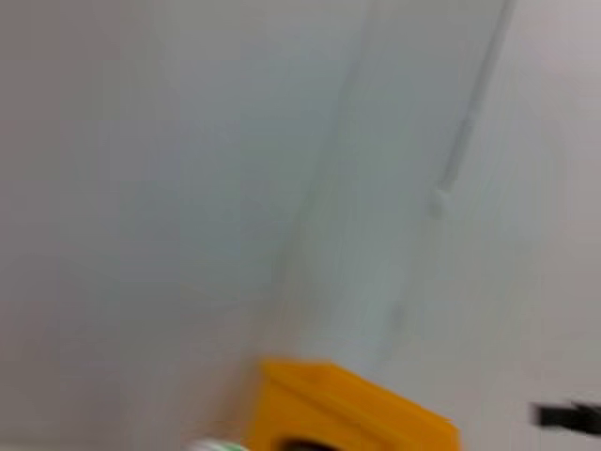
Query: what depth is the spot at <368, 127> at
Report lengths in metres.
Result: That's 0.72 m.
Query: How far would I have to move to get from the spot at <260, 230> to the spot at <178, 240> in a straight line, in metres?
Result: Roughly 0.11 m.
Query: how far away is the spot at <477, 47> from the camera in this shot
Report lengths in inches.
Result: 36 in or so.
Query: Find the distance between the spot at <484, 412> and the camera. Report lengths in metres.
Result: Depth: 0.93 m.
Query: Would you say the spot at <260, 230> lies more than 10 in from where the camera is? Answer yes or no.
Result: yes
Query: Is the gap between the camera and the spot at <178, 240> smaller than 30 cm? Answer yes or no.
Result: no
